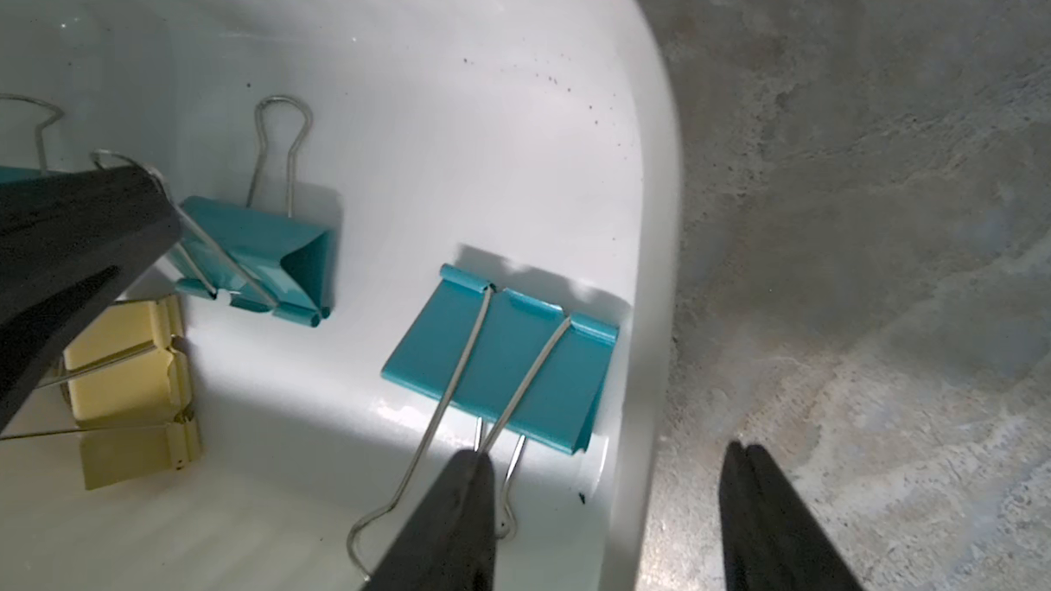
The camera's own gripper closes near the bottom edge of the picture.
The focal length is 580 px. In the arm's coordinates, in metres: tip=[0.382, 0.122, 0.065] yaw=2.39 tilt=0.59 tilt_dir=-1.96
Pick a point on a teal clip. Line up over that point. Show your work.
Teal clip: at (553, 415)
Spot straight below the gripper: (591, 572)
Error right in the image: about -0.022 m
Error up in the image: about 0.013 m
Image right, in the arm's axes = (cos(yaw), sin(yaw)) = (cos(2.39), sin(2.39)) = (-0.731, 0.683)
Image up, in the arm's axes = (-sin(yaw), cos(yaw)) = (-0.683, -0.731)
Move = error right * image right + error up * image up = -0.022 * (-0.731, 0.683) + 0.013 * (-0.683, -0.731) = (0.007, -0.025) m
Goal = tip + move = (0.382, 0.122) + (0.007, -0.025) = (0.389, 0.097) m
Length of the move = sqrt(0.007^2 + (-0.025)^2) = 0.026 m
Lined up to begin with (within 0.02 m)? 0.026 >= 0.02, so no
